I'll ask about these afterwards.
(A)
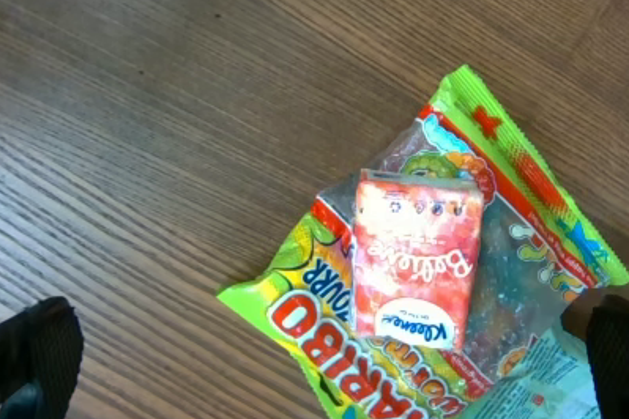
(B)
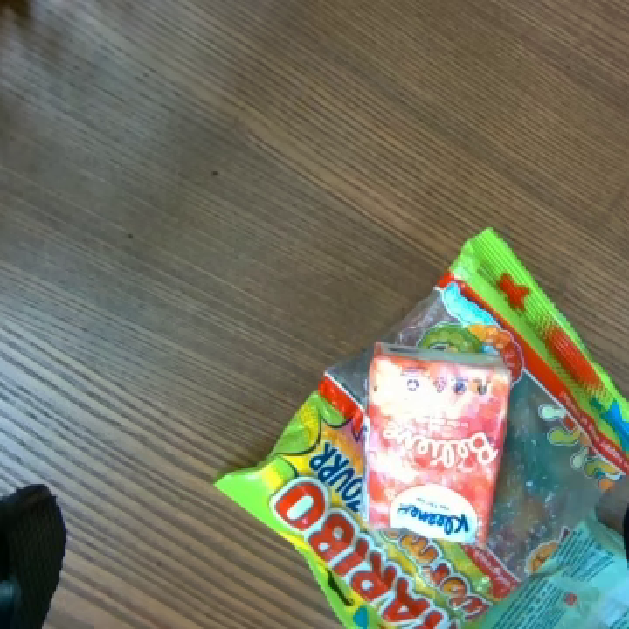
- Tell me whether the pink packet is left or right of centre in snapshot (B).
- right
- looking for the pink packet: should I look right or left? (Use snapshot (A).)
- right
